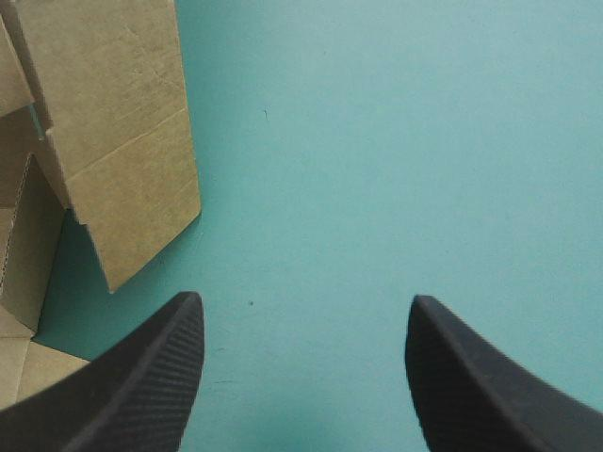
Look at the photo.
[INFO] depth of the point at (337,112): 16.4 in.
[INFO] the point at (487,250) camera range: 14.4 in.
[INFO] true distance the point at (584,43) to the point at (337,112): 10.4 in.
[INFO] the point at (227,303) camera depth: 13.4 in.
